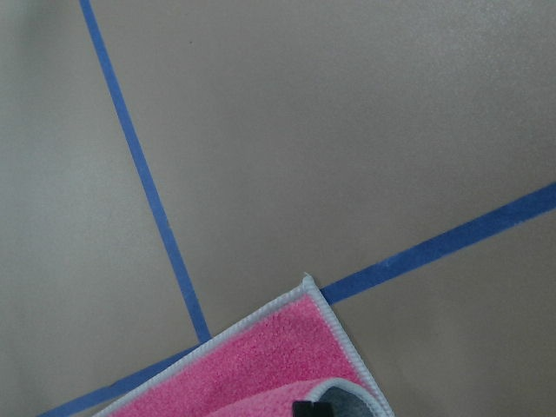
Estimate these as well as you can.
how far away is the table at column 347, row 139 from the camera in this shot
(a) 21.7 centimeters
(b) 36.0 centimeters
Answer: a
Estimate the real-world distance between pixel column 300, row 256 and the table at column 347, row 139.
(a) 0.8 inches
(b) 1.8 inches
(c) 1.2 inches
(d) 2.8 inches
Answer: d
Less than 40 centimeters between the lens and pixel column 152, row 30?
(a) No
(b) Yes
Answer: b
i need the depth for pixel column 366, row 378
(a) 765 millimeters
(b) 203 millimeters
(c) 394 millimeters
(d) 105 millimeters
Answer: b
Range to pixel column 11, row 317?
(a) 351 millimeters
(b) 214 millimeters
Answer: a
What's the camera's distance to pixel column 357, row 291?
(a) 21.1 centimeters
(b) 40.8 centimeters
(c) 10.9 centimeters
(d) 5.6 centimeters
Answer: a
